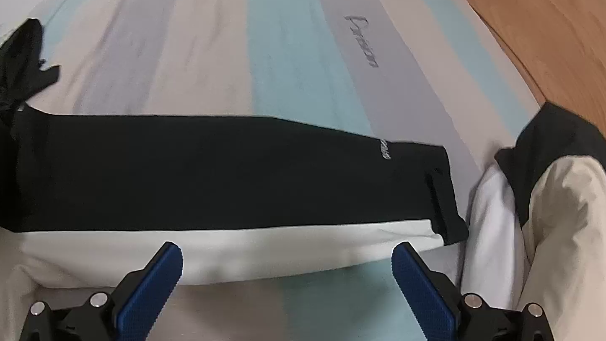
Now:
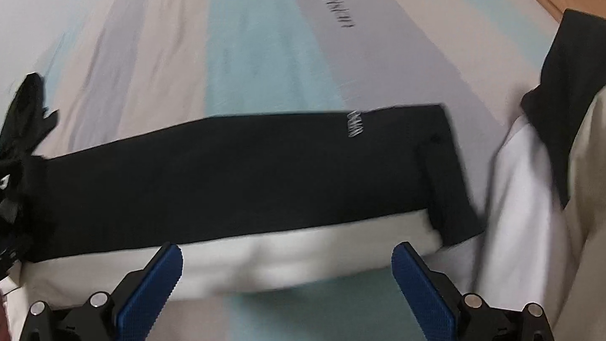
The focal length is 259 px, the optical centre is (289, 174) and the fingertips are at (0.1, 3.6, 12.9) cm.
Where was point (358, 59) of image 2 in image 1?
[381, 97]
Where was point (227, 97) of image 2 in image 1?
[273, 101]
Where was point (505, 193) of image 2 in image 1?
[484, 213]
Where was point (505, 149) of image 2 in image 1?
[485, 184]
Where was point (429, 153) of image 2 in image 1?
[435, 180]
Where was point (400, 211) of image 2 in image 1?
[410, 219]
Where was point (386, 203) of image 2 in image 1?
[400, 211]
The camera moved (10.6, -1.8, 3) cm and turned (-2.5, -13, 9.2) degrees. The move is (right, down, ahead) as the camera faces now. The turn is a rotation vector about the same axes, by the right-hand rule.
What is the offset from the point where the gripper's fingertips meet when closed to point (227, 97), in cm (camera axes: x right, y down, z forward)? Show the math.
Same point in image 1: (273, 101)
Lens distortion: small
Corrected for the turn = (273, 101) rotated by (2.5, 13, -9.2) degrees = (319, 87)
Shift in x = 319 - 227 = 92 px
Pixels from centre = 319 - 289 = 30 px
Depth = (focal length × move right - pixels from centre × move ahead) / shift = (259 × 10.6 - 30 × 3) / 92 = (2745.4 - 90) / 92 = 2655.4 / 92 = 28.9 cm
Right of the camera ≈ -7.3 cm
Down from the camera ≈ -9.1 cm
Offset = (right, down, depth) - fingertips = (-7.3, -9.1, 28.9) - (0.1, 3.6, 12.9) = (-7.4, -12.7, 16.0) cm
Between the fingers? no
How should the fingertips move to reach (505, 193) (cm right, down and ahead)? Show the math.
Same point in image 1: (484, 213)
Lens distortion: too large to triangulate
Estimated depth ≈ 13.9 cm
Right of the camera ≈ 15.7 cm
Down from the camera ≈ 1.4 cm
Offset = (right, down, depth) - fingertips = (15.7, 1.4, 13.9) - (0.1, 3.6, 12.9) = (15.6, -2.2, 1.0) cm
Between the fingers? no
